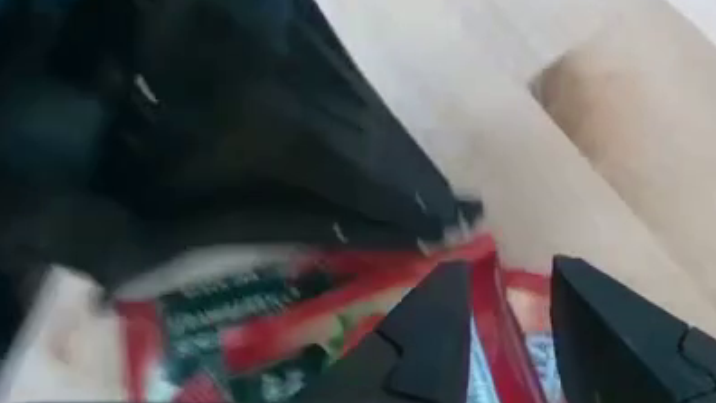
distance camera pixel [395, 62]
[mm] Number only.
174

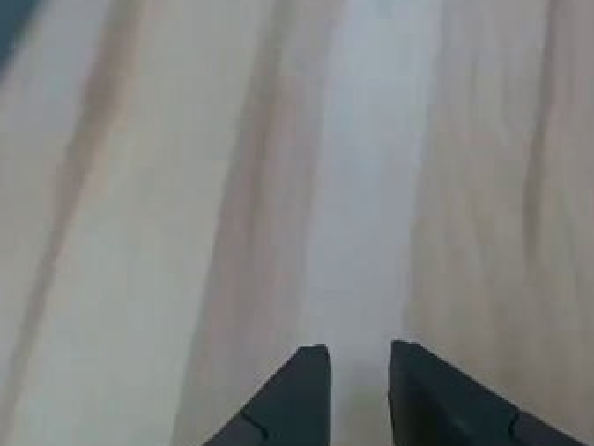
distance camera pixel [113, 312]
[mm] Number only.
138

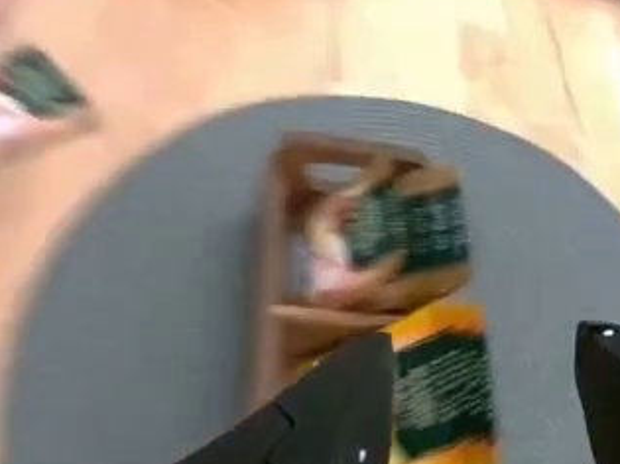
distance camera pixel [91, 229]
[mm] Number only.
317

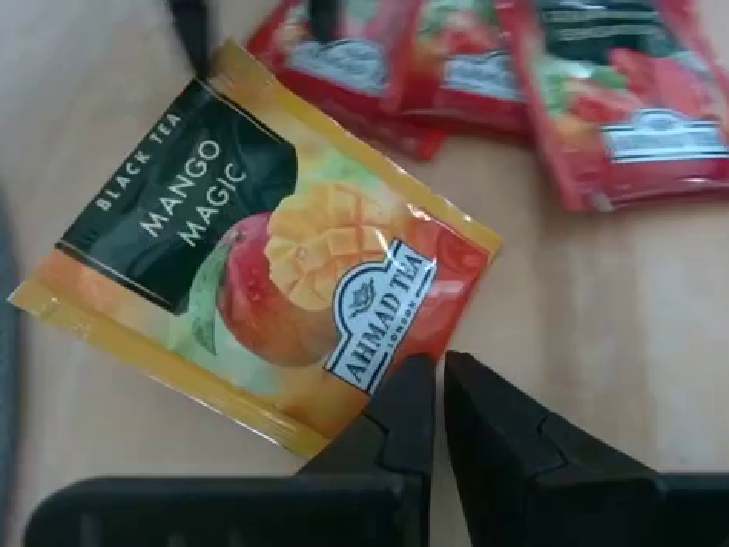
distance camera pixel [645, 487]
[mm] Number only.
36

